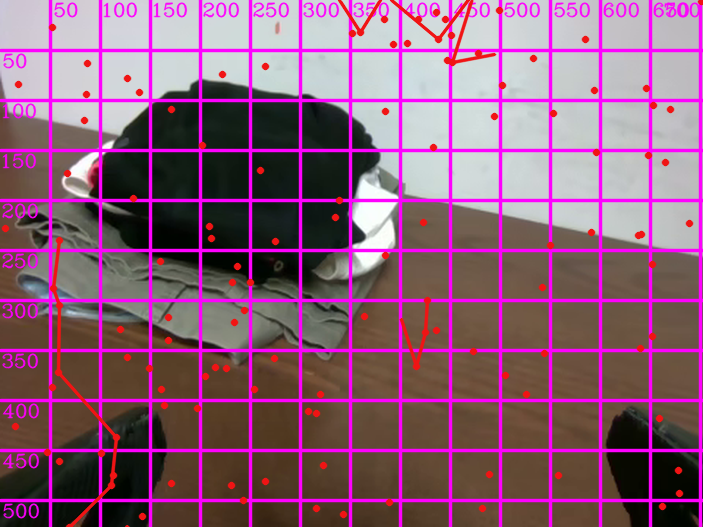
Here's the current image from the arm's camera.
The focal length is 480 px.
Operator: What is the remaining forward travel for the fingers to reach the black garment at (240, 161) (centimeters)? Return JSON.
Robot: {"answer_cm": 27.6}
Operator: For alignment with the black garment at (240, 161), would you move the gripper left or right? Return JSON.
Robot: {"answer": "left"}
